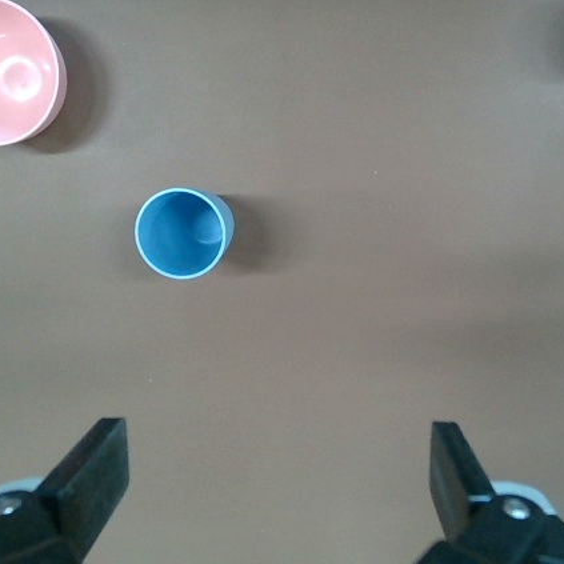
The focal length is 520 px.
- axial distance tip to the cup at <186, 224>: 38.1cm
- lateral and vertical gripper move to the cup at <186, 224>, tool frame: left by 12.3cm, up by 3.8cm
